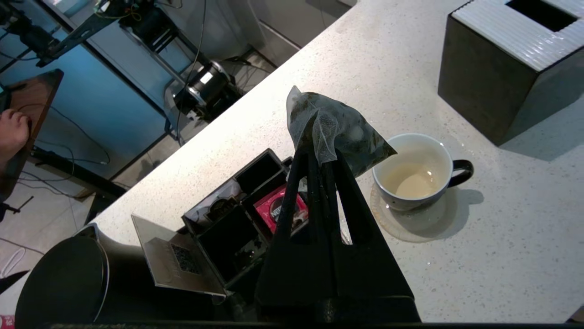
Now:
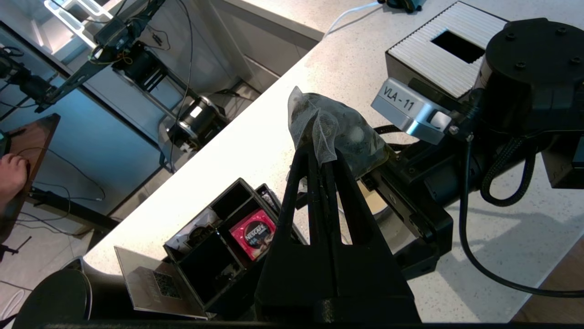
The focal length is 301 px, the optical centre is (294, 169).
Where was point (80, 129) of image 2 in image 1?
[84, 88]
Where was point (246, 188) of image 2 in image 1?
[275, 160]
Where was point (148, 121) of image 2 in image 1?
[154, 85]
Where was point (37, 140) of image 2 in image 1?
[39, 96]
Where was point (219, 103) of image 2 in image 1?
[229, 71]
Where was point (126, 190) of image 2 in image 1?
[129, 156]
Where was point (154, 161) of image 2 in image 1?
[159, 127]
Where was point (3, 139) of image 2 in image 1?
[3, 92]
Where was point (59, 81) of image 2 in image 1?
[62, 35]
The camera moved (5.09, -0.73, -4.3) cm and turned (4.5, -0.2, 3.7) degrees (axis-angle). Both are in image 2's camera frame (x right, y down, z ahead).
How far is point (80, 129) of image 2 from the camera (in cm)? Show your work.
In image 1: (84, 88)
Lens distortion: small
Without the rotation = (84, 88) rotated by (-4.5, 0.2, -3.7) degrees = (85, 126)
Disparity in x = 85 - 80 = 5 px, too small to triangulate
Depth by eye ≈ 163.1 cm
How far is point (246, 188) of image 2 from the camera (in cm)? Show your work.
In image 1: (275, 160)
Lens distortion: small
Without the rotation = (275, 160) rotated by (-4.5, 0.2, -3.7) degrees = (276, 185)
Disparity in x = 276 - 246 = 30 px
Pixels from centre = 276 - 294 = -18 px
Depth = (focal length × move right - pixels from centre × move ahead) / disparity = (301 × 5.09 - (-18) × (-4.3)) / 30 = (1532.09 - 77.4) / 30 = 1454.69 / 30 = 48.5 cm
